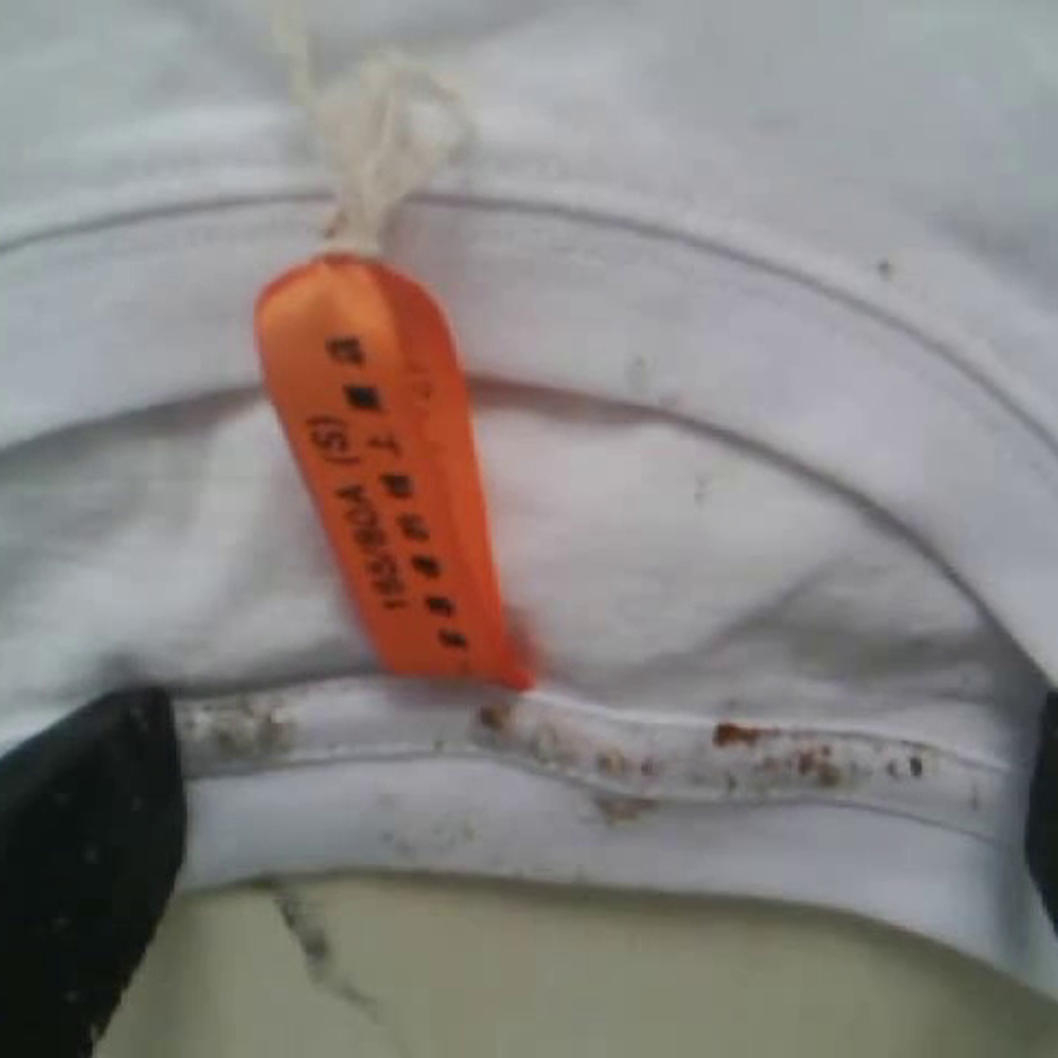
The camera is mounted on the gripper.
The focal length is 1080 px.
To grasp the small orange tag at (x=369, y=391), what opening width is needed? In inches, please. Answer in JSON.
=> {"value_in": 0.6}
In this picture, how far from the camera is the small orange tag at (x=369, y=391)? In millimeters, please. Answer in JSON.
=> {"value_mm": 96}
